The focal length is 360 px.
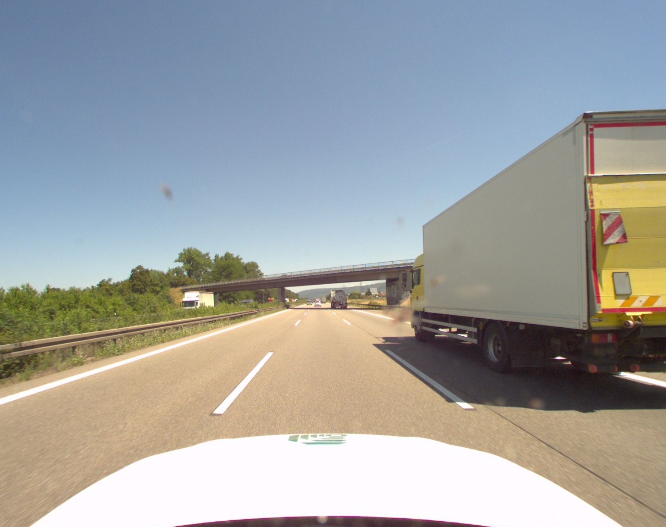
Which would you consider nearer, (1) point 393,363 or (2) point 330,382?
(2) point 330,382

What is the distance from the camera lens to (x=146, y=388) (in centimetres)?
613

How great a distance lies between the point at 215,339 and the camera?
14.2 metres

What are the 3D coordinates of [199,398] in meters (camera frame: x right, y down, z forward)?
(-2.11, 2.10, 5.37)

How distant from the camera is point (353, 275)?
63400mm

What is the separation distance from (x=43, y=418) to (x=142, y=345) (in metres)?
7.90

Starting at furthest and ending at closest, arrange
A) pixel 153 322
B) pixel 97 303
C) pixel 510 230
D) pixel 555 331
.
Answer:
pixel 97 303 > pixel 153 322 > pixel 510 230 > pixel 555 331

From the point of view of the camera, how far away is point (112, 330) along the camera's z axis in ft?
35.2

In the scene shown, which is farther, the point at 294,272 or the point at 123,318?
the point at 294,272

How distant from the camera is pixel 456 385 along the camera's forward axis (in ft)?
20.3

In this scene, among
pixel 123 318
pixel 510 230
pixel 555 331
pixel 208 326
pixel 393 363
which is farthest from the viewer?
pixel 208 326

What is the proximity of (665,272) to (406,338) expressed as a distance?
10168 millimetres

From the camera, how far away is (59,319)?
1049cm

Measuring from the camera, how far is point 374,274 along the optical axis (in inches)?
2409

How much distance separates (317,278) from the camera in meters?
68.4

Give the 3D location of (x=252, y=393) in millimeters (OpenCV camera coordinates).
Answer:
(-1331, 2124, 5683)

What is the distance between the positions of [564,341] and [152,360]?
30.3ft

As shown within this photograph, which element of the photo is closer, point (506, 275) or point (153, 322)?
point (506, 275)

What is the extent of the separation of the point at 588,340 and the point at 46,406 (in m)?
8.50

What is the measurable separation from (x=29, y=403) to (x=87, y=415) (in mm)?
1352

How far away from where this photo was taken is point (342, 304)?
65084 mm

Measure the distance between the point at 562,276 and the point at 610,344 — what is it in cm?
110

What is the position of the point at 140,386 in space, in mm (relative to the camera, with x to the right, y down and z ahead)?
(-3515, 2213, 6168)
